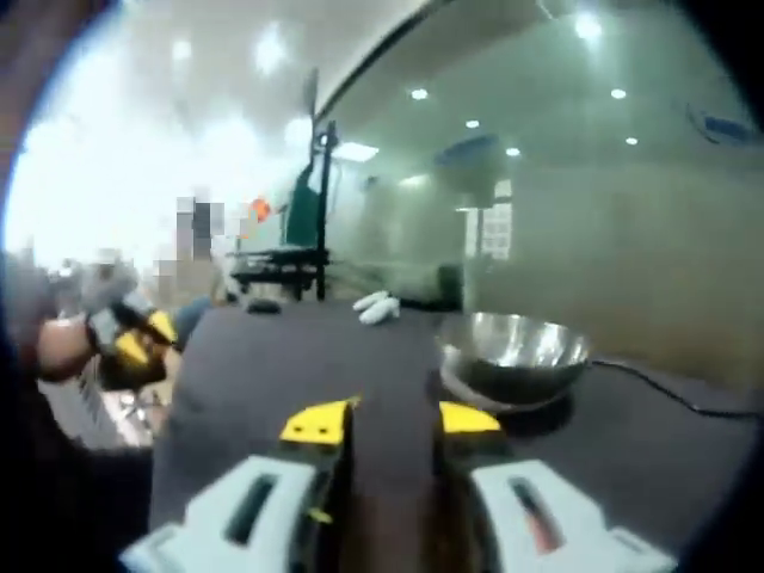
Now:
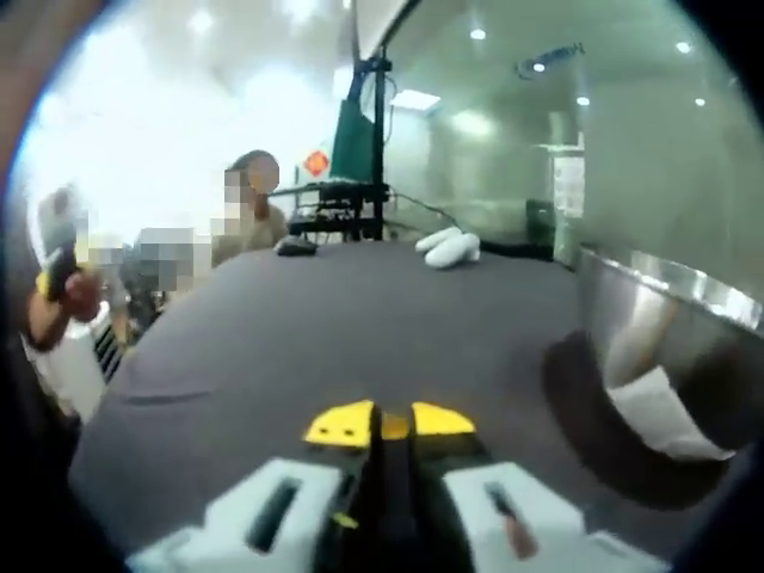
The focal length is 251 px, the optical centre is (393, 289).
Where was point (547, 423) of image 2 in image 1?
[423, 401]
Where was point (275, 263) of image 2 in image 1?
[247, 319]
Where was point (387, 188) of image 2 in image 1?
[328, 253]
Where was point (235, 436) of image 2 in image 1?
[282, 414]
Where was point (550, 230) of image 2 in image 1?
[460, 287]
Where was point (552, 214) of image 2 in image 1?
[460, 275]
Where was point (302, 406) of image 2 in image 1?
[309, 399]
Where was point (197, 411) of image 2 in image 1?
[254, 408]
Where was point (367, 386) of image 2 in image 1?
[337, 390]
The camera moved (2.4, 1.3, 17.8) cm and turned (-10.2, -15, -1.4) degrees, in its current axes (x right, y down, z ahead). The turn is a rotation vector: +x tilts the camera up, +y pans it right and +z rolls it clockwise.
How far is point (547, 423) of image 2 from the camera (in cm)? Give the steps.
In image 1: (423, 401)
Lens distortion: too large to triangulate
Estimated depth ~ 10.5 cm
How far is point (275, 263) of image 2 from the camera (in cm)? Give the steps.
In image 1: (247, 319)
Lens distortion: too large to triangulate
Estimated depth ~ 44.3 cm
